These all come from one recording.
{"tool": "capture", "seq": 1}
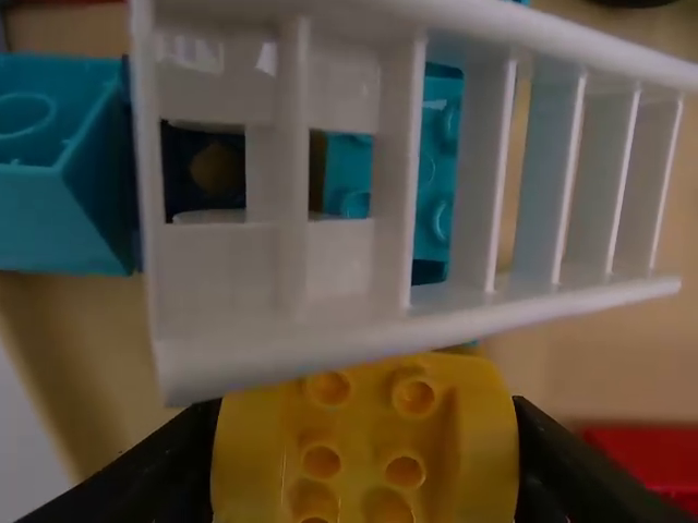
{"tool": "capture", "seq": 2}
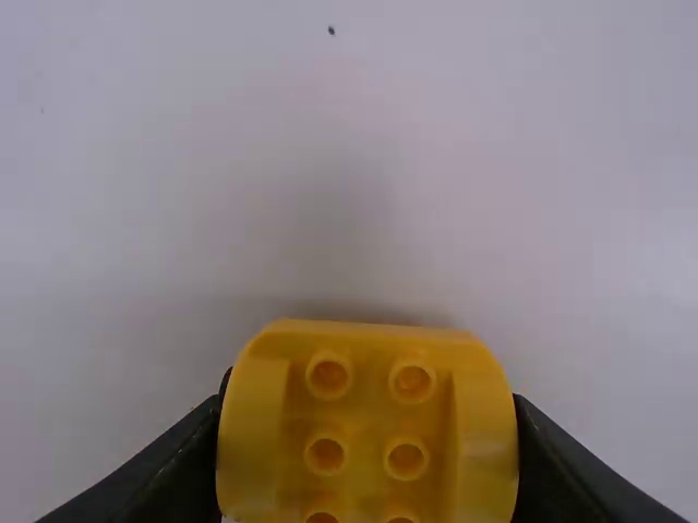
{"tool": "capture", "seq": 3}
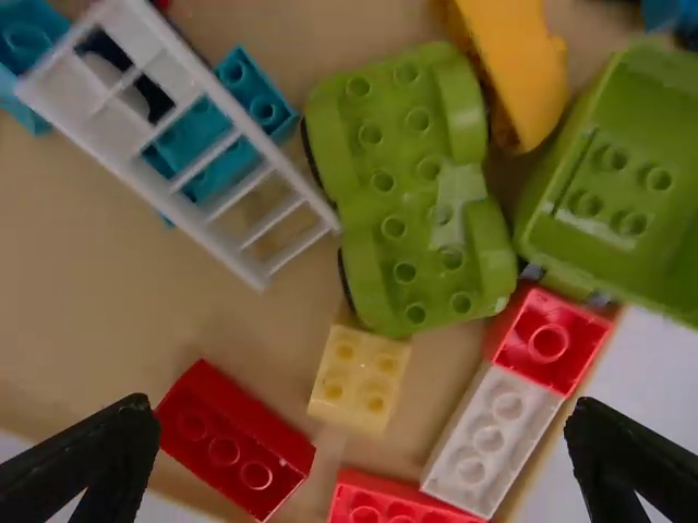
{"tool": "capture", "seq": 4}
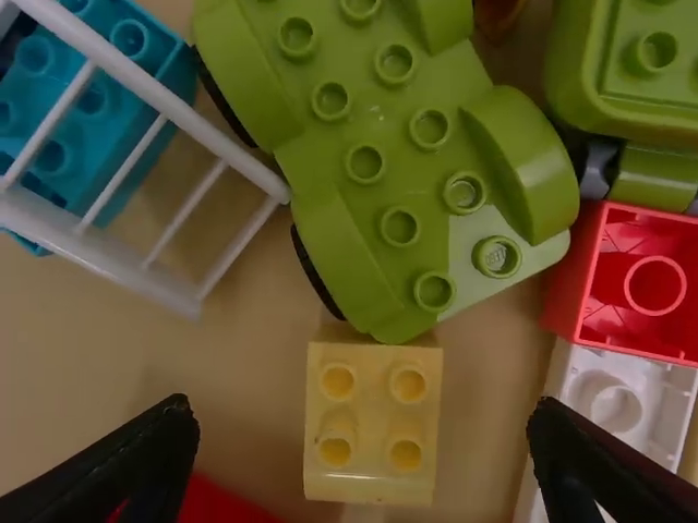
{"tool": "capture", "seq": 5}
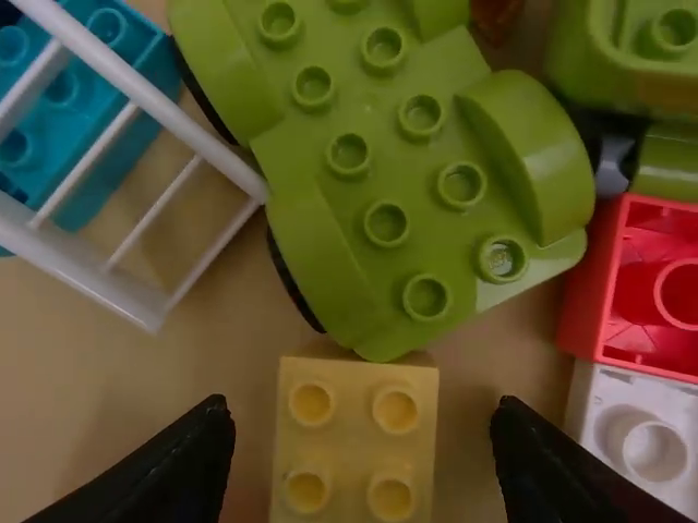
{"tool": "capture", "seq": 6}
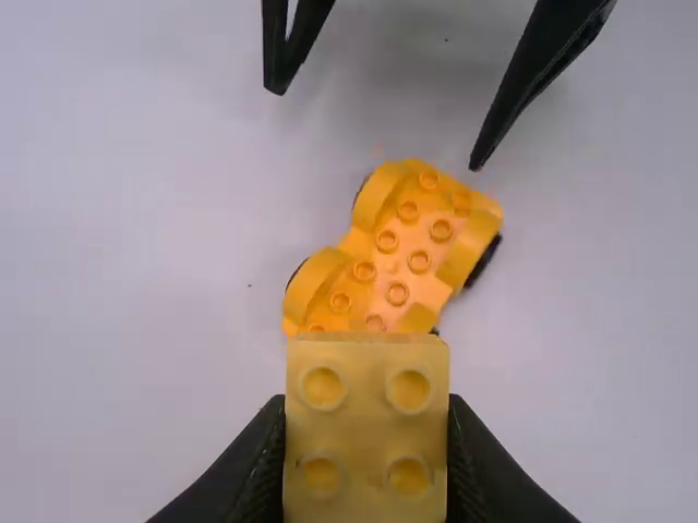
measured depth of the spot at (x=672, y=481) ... 15.6 centimeters
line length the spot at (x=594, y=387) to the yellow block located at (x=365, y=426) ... 12.4 centimeters
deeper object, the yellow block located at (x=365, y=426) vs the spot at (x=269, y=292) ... the spot at (x=269, y=292)
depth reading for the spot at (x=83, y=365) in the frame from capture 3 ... 19.8 centimeters
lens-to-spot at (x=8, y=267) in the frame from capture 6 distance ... 22.1 centimeters
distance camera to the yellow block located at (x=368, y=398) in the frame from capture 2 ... 8.1 centimeters
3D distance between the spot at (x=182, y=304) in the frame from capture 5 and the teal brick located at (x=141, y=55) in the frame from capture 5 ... 6.1 centimeters
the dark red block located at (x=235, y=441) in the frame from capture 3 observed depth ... 17.2 centimeters
